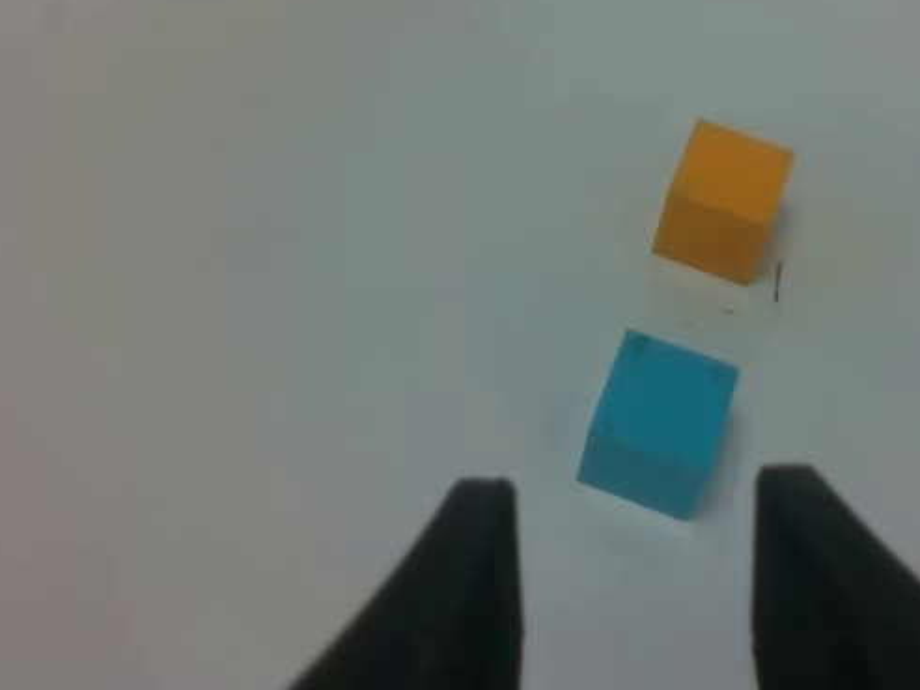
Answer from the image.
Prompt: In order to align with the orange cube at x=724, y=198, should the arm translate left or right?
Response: Right for the orange cube at x=724, y=198.

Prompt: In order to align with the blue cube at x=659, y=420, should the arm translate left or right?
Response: Right for the blue cube at x=659, y=420.

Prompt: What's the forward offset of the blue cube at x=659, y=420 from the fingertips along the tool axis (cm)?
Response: Close to 21.1 cm.

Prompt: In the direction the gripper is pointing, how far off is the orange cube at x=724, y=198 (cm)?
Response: 29.2 cm ahead.

